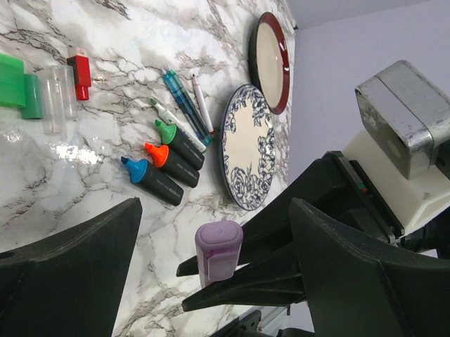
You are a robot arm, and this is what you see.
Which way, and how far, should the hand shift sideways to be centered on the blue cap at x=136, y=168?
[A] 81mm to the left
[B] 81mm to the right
[A]
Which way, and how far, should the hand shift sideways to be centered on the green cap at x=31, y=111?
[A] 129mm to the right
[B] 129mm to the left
[B]
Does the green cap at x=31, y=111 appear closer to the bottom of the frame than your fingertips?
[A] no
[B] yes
[A]
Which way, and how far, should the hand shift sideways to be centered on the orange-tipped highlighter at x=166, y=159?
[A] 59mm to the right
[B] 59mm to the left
[B]
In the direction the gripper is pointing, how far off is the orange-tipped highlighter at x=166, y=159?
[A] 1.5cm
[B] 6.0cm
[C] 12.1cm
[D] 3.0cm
[C]
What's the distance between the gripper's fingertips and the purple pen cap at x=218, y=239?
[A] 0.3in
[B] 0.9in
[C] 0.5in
[B]
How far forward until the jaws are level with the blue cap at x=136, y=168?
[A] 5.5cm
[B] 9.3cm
[B]
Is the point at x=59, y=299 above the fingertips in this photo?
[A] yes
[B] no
[B]
